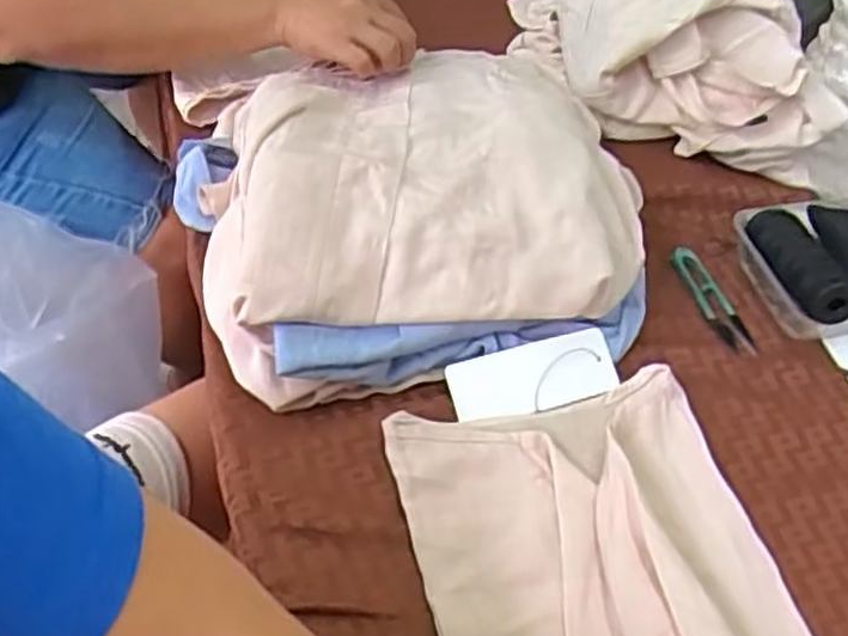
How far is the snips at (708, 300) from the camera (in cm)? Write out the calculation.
Edge pixels: (677, 246), (747, 352)
Physical span ≈ 9.9 cm
Apparent span = √((747 - 677)² + (352 - 246)²) = 127 px
Focal length ≈ 830 px
Distance = focal length × physical span / apparent span = 830 × 9.9 / 127 = 64.7 cm
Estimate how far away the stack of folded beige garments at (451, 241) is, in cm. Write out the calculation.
Edge pixels: (206, 252), (645, 252)
Physical span ≈ 33.8 cm
Apparent span = 645 - 206 = 439 px
Distance = focal length × physical span / apparent span = 830 × 33.8 / 439 = 63.9 cm
